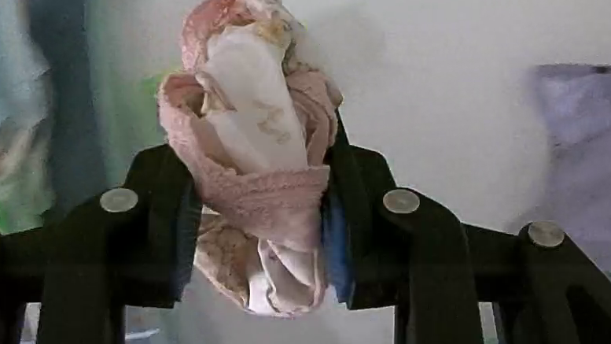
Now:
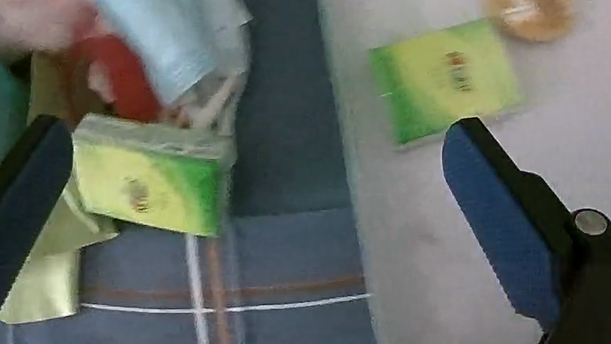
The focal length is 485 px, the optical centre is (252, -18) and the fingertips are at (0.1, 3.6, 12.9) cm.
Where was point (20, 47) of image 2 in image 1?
out of view
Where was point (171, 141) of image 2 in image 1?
out of view
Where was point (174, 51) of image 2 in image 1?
out of view
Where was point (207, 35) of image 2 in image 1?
[2, 90]
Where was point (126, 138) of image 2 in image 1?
out of view
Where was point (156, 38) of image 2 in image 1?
out of view
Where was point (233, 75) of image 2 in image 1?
[33, 122]
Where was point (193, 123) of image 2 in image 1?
[3, 169]
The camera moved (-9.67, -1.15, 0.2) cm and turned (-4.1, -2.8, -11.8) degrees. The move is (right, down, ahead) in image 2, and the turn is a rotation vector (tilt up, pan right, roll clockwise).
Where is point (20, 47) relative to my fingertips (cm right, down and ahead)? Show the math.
In image 1: out of view, so can't triangulate
Estimated depth ~ 21.3 cm
Right of the camera ~ -11.2 cm
Down from the camera ~ 3.1 cm
From the fingertips = (right, down, depth) - fingertips = (-11.2, 3.1, 21.3) - (0.1, 3.6, 12.9) = (-11.3, -0.5, 8.4) cm
Between the fingers? no
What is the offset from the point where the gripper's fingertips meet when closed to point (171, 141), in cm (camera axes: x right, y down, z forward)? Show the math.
In image 1: out of view, so can't triangulate
Estimated depth ~ 18.0 cm
Right of the camera ~ -3.2 cm
Down from the camera ~ 6.2 cm
From the fingertips = (right, down, depth) - fingertips = (-3.2, 6.2, 18.0) - (0.1, 3.6, 12.9) = (-3.3, 2.6, 5.1) cm
Between the fingers? no
